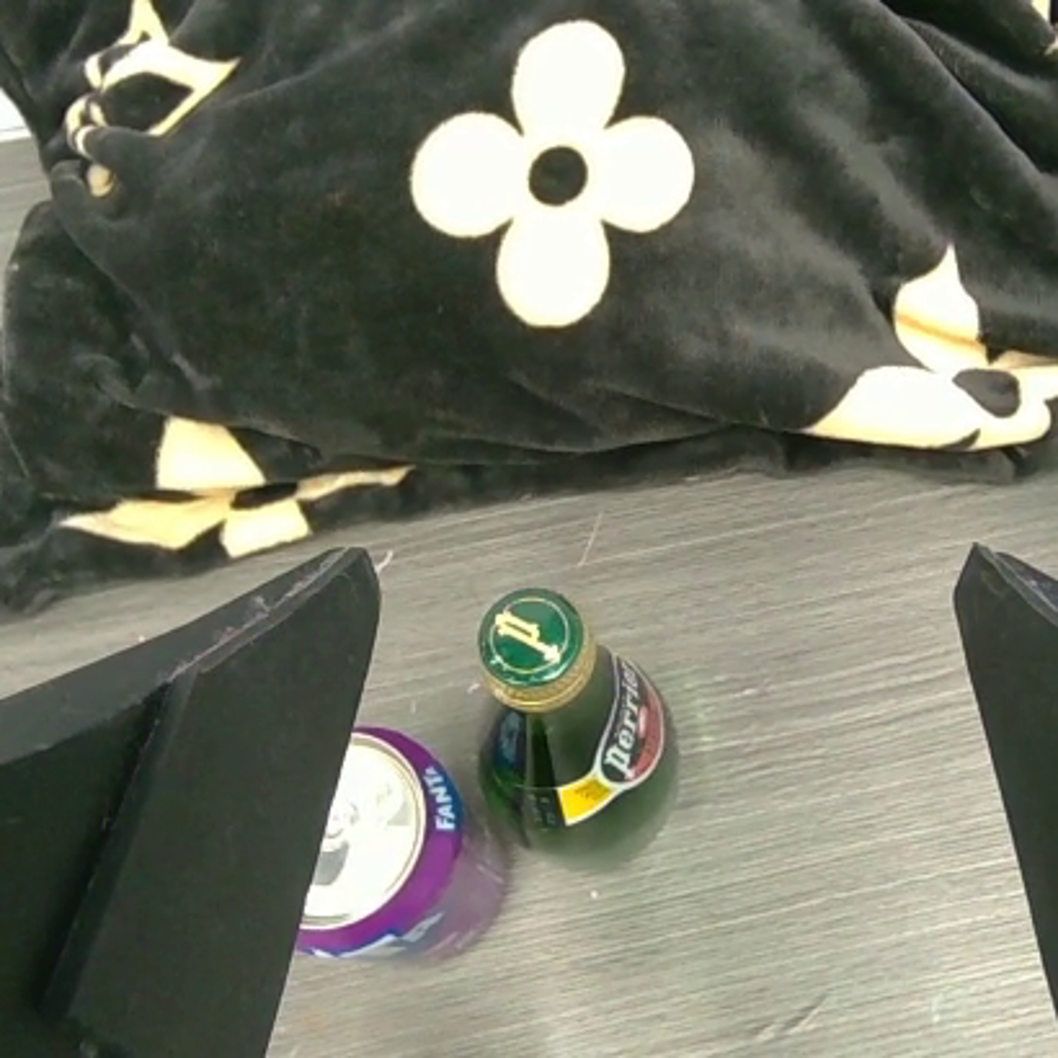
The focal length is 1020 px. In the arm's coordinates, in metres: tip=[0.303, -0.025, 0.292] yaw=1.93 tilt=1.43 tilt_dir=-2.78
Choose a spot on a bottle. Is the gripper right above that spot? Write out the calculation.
Bottle: at (579, 759)
Going straight down, the gripper lands at: (682, 877)
Gap right in the picture: about -0.027 m
Gap up in the picture: about 0.010 m
Picture right, in the arm's axes = (cos(yaw), sin(yaw)) = (cos(1.93), sin(1.93)) = (-0.352, 0.936)
Picture up, in the arm's axes = (-sin(yaw), cos(yaw)) = (-0.936, -0.352)
Move = gap right * picture right + gap up * picture up = -0.027 * (-0.352, 0.936) + 0.010 * (-0.936, -0.352) = (0.000, -0.029) m
Target = tip + move = (0.303, -0.025) + (0.000, -0.029) = (0.303, -0.054) m
Length of the move = sqrt(0.000^2 + (-0.029)^2) = 0.029 m
Lined up (within 0.02 m)? 0.029 >= 0.02, so no
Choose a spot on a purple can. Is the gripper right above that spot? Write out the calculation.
Purple can: at (414, 876)
Going straight down, the gripper lands at: (682, 877)
Gap right in the picture: about -0.075 m
Gap up in the picture: about -0.017 m
Picture right, in the arm's axes = (cos(yaw), sin(yaw)) = (cos(1.93), sin(1.93)) = (-0.352, 0.936)
Picture up, in the arm's axes = (-sin(yaw), cos(yaw)) = (-0.936, -0.352)
Move = gap right * picture right + gap up * picture up = -0.075 * (-0.352, 0.936) + (-0.017) * (-0.936, -0.352) = (0.042, -0.064) m
Target = tip + move = (0.303, -0.025) + (0.042, -0.064) = (0.345, -0.089) m
Length of the move = sqrt(0.042^2 + (-0.064)^2) = 0.077 m
Lined up (within 0.02 m)? 0.077 >= 0.02, so no
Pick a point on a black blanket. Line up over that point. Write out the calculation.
Black blanket: at (540, 166)
Going straight down, the gripper lands at: (682, 877)
Gap right in the picture: about -0.053 m
Gap up in the picture: about 0.227 m
Picture right, in the arm's axes = (cos(yaw), sin(yaw)) = (cos(1.93), sin(1.93)) = (-0.352, 0.936)
Picture up, in the arm's axes = (-sin(yaw), cos(yaw)) = (-0.936, -0.352)
Move = gap right * picture right + gap up * picture up = -0.053 * (-0.352, 0.936) + 0.227 * (-0.936, -0.352) = (-0.194, -0.130) m
Target = tip + move = (0.303, -0.025) + (-0.194, -0.130) = (0.109, -0.155) m
Length of the move = sqrt((-0.194)^2 + (-0.130)^2) = 0.234 m
Lined up to begin with (within 0.02 m)? 0.234 >= 0.02, so no
